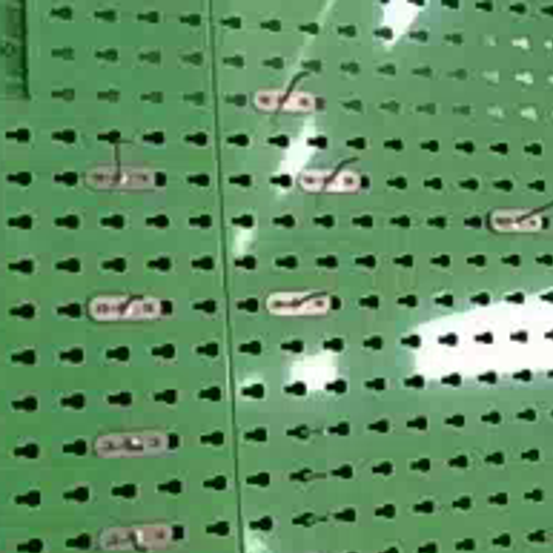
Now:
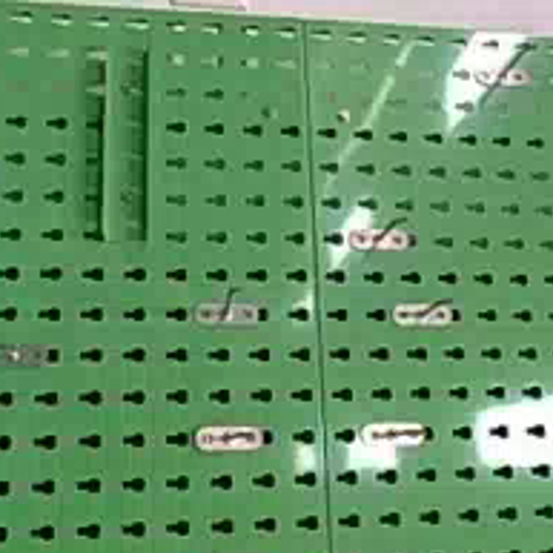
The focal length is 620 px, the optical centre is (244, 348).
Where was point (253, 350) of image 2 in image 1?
[150, 217]
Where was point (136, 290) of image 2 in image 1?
[19, 152]
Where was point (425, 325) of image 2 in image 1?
[332, 191]
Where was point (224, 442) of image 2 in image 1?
[121, 312]
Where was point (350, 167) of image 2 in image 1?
[254, 22]
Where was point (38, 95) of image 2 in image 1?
out of view
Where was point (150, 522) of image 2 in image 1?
[42, 395]
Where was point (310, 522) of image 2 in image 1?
[213, 394]
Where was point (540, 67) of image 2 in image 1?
out of view
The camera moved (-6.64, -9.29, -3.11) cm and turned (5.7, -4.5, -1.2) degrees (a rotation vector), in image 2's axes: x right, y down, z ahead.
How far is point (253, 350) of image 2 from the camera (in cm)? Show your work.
In image 1: (150, 217)
Lens distortion: small
Without the rotation = (150, 217) rotated by (-5.7, 4.5, 1.2) degrees = (203, 280)
Disparity in y = 280 - 350 = -70 px
Pixels from centre = 280 - 348 = -68 px
Depth = (focal length * move down - pixels from centre * move ahead) / disparity = (620 * (-9.29) - (-68) * (-3.11)) / (-70) = (-5759.8 - 211.48) / (-70) = -5971.28 / (-70) = 85.3 cm
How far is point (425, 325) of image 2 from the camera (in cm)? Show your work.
In image 1: (332, 191)
Lens distortion: small
Without the rotation = (332, 191) rotated by (-5.7, 4.5, 1.2) degrees = (383, 256)
Disparity in y = 256 - 325 = -69 px
Pixels from centre = 256 - 348 = -92 px
Depth = (focal length * move down - pixels from centre * move ahead) / disparity = (620 * (-9.29) - (-92) * (-3.11)) / (-69) = (-5759.8 - 286.12) / (-69) = -6045.92 / (-69) = 87.6 cm
